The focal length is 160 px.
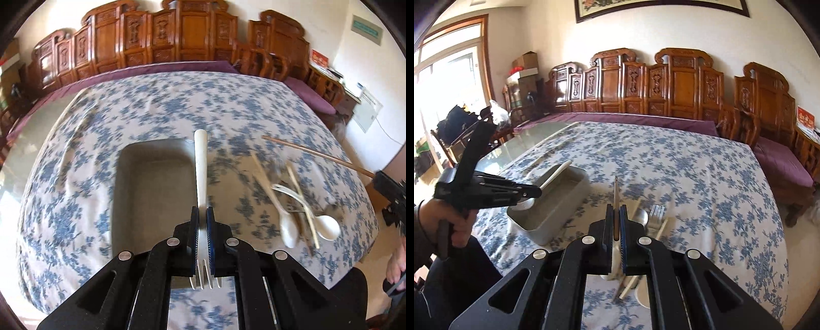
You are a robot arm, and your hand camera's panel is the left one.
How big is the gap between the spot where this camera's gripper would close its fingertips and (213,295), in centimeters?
13.6

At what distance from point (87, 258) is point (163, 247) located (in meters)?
0.20

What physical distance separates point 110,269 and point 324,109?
1.33 m

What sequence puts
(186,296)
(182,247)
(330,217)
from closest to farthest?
1. (182,247)
2. (186,296)
3. (330,217)

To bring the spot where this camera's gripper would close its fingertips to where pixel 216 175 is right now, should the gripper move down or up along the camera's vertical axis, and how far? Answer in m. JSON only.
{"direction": "up", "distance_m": 0.030}

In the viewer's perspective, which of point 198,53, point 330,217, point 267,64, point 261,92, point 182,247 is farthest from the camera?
point 198,53

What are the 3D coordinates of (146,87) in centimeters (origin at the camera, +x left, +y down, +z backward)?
(19.5, -29.6, -45.8)

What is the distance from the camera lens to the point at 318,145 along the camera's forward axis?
368 mm

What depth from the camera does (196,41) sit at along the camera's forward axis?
893 mm

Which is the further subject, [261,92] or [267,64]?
[267,64]

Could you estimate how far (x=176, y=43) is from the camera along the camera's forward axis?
0.88 m

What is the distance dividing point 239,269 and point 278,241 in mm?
195

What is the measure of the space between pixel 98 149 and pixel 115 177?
0.16 m

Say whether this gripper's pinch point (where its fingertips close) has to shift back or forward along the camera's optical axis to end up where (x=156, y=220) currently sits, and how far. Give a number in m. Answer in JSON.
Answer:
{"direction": "forward", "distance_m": 0.088}

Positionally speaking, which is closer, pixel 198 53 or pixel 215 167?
pixel 215 167

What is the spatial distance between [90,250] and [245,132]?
0.39 metres

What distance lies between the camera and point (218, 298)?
160mm

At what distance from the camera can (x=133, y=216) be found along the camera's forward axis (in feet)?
0.71

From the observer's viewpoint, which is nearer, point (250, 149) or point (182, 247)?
point (182, 247)

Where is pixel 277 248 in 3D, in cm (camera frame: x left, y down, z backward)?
(-11.8, 12.0, -20.6)

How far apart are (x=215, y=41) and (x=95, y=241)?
1.38m

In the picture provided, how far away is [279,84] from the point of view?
60.9 cm

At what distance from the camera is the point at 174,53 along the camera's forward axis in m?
0.94

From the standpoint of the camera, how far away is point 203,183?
5.02 inches

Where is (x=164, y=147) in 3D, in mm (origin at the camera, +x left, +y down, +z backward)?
(62, -42, -248)

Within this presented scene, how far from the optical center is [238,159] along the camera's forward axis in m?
0.30

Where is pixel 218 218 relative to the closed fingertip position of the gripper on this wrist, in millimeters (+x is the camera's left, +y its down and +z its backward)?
(-24, 35, -100)
